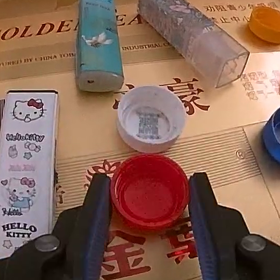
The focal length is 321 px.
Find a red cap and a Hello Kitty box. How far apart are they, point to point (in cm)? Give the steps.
Red cap: at (149, 192), depth ≈ 12.5 cm
Hello Kitty box: at (24, 168), depth ≈ 11.8 cm
Offset in the image plane ≈ 5.1 cm
Depth offset = 12.5 - 11.8 = 0.7 cm
Distance = sqrt(offset in the image plane^2 + depth offset^2) = sqrt(5.1^2 + 0.7^2) = 5.1 cm
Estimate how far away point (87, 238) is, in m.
0.080
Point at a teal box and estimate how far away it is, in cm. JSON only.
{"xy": [98, 41], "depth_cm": 16.2}
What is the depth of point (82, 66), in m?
0.148
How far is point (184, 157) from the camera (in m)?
0.145
